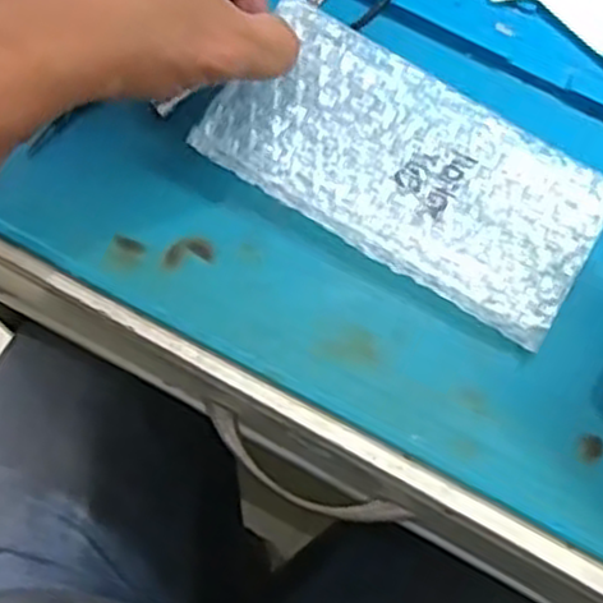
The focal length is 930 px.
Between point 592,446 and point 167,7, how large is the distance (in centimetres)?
24.7

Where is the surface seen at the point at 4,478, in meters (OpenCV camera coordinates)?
(-0.181, 0.108, 0.570)

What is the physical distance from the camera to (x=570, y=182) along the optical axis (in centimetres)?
40.6

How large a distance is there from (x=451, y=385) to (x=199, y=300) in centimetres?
11.5

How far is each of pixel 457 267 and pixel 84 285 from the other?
0.16 meters

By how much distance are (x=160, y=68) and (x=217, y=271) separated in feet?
0.32

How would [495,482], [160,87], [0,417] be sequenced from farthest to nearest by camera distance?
[0,417]
[495,482]
[160,87]

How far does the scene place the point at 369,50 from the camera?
1.351 feet

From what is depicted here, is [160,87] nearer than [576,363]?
Yes

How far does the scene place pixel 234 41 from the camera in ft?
1.18

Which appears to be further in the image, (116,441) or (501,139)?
(116,441)

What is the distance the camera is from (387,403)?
1.304ft

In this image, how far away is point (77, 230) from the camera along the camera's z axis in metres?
0.41

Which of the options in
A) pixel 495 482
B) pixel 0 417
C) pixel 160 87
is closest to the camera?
pixel 160 87

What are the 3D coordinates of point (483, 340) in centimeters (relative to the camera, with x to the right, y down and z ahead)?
(7.9, 1.7, 40.5)

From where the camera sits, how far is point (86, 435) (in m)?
0.60

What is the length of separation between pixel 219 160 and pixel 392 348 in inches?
4.36

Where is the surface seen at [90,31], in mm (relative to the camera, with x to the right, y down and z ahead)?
(-74, -94, 324)

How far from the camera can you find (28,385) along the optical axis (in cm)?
61.9

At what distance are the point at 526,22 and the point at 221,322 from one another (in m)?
0.20

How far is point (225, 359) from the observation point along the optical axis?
397 mm

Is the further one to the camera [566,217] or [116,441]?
[116,441]

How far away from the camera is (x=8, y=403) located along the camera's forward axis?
61.1 cm
